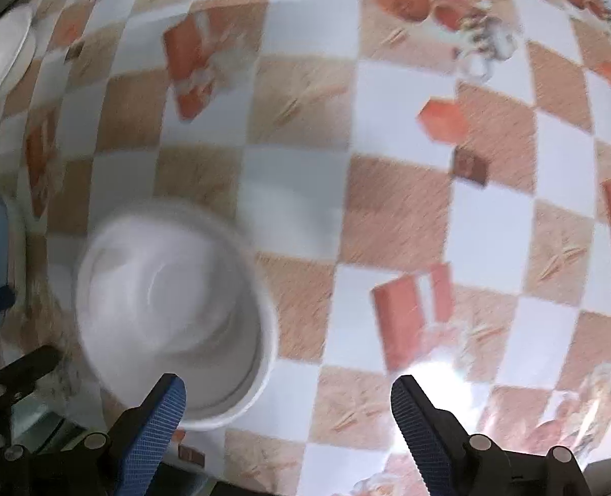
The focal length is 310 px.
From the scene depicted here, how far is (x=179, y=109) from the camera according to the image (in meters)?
0.20

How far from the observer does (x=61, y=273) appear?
0.720ft

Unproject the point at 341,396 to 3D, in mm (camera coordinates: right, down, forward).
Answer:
(26, 101, 197)

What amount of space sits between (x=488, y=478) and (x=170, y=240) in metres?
0.20

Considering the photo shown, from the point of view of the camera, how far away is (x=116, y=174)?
206mm

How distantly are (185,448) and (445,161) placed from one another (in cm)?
30.0

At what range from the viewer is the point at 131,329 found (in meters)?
0.20

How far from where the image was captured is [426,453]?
0.230 ft

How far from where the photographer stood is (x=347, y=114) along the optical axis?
0.604ft

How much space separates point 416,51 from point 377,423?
0.26 metres

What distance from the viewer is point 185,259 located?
19.3 centimetres

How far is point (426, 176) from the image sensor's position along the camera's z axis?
0.18 m

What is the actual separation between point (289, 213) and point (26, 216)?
0.27 meters

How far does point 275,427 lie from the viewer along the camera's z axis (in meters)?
0.20

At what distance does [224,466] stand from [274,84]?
300 millimetres

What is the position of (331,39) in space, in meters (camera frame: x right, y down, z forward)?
(0.020, -0.145, 0.180)

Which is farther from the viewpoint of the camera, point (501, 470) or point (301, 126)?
point (301, 126)

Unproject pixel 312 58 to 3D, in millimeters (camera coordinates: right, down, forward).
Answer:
(7, -129, 183)

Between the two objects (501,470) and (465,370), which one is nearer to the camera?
(501,470)

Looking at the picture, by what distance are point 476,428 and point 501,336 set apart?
0.253 ft
